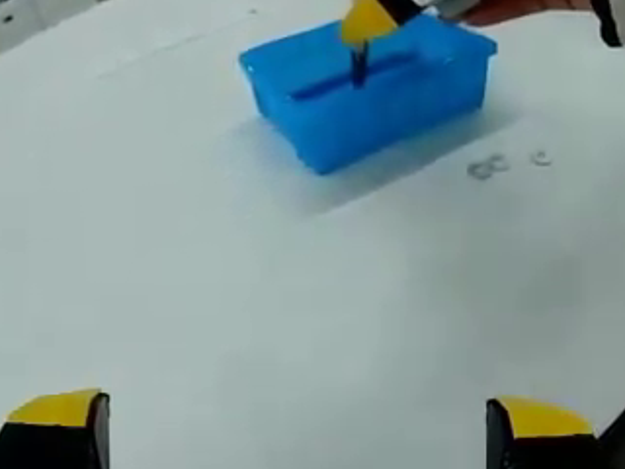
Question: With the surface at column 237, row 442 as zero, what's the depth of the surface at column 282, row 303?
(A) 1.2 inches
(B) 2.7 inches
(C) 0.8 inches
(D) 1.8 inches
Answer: (D)

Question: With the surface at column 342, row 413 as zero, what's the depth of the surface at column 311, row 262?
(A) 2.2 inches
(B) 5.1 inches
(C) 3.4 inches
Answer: (A)

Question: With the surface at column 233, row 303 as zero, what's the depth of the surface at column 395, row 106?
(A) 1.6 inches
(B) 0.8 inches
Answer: (A)

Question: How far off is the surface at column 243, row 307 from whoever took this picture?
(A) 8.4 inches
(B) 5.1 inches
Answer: (A)

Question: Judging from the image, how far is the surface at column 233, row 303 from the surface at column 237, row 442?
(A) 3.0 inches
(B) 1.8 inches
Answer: (A)

